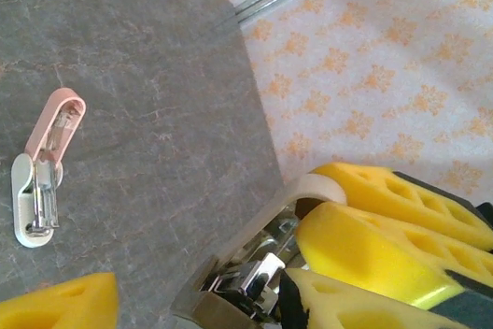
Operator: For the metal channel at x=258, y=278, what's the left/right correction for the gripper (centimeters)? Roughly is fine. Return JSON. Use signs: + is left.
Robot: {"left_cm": -2}
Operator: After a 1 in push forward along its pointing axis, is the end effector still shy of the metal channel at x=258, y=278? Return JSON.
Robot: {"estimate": false}
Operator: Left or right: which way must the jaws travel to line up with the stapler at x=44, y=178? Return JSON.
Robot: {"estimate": "left"}
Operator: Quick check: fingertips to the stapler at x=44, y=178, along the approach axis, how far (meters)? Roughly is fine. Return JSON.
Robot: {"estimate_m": 0.16}
